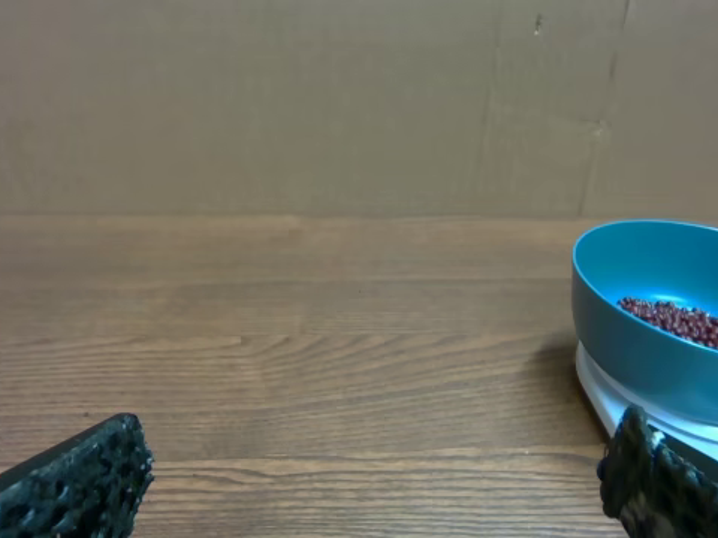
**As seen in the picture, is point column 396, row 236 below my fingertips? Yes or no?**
No

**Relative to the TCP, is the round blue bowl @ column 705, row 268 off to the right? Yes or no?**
Yes

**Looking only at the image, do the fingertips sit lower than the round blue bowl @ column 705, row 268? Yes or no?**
Yes

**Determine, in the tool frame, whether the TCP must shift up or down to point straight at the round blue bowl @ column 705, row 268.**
Down

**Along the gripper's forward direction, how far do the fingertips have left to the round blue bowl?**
Approximately 27.2 cm

